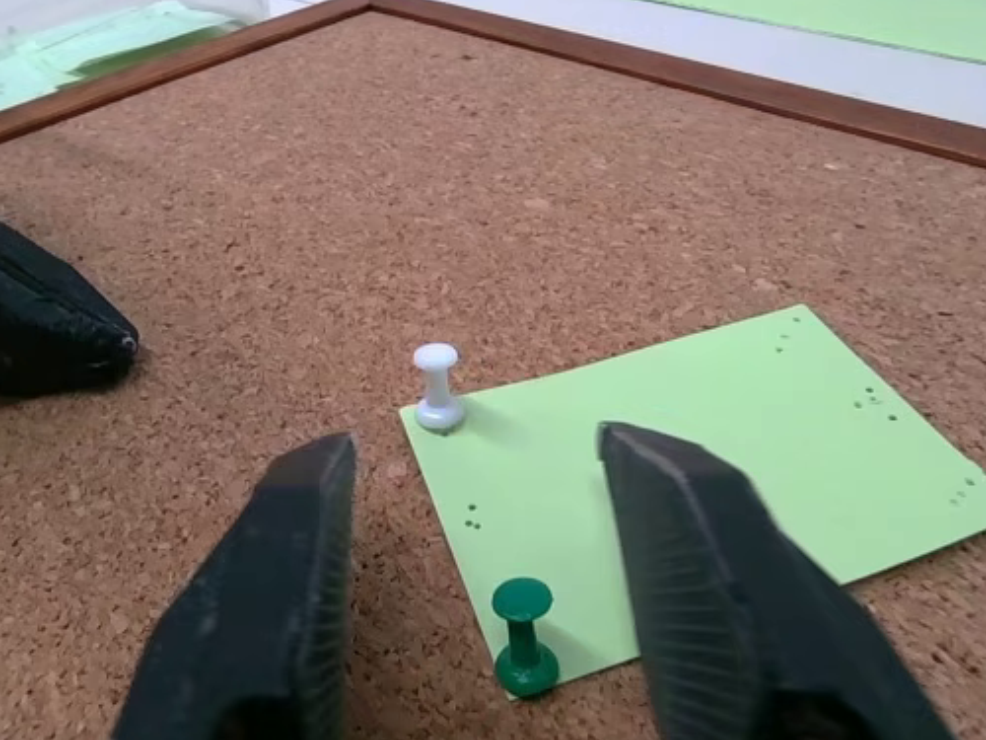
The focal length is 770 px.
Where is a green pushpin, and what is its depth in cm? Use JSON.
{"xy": [525, 667], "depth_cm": 9.4}
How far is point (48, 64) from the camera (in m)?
0.26
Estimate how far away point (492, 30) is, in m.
0.27
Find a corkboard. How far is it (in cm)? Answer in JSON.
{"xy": [371, 186], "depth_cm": 19.2}
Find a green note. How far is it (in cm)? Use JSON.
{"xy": [858, 480], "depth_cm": 11.4}
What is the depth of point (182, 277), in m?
0.17
